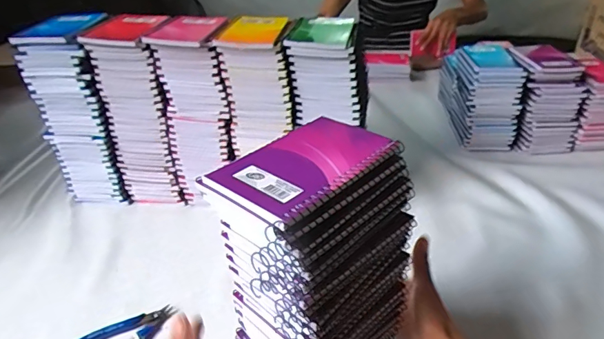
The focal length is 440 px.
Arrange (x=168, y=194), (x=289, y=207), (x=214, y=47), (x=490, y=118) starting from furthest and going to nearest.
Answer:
(x=490, y=118), (x=168, y=194), (x=214, y=47), (x=289, y=207)

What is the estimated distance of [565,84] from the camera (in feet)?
2.665

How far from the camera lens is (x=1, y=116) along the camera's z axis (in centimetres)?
107.1

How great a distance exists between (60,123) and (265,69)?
0.332m

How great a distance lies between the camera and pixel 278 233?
0.893 feet

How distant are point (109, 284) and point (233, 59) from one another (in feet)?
1.149

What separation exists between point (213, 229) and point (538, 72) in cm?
63.9

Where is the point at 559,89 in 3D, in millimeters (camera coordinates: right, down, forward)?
(473, -148, 815)

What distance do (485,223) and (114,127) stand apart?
1.956ft

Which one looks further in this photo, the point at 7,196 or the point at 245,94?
the point at 7,196

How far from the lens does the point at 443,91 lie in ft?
3.287

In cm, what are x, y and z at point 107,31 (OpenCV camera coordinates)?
(-27.9, -19.9, 63.7)

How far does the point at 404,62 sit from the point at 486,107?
15.13 inches

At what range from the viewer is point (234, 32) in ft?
2.091

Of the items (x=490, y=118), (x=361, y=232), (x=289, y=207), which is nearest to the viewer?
(x=289, y=207)

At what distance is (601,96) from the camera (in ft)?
2.676

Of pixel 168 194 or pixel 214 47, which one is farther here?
pixel 168 194

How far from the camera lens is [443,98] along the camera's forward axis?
1008 mm

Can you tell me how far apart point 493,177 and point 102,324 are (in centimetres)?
66.1

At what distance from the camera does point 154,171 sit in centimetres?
72.4

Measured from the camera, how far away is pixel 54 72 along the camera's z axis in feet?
2.059

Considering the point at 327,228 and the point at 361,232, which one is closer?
the point at 327,228

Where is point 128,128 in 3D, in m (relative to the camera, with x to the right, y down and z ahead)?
(-0.267, -0.063, 0.682)
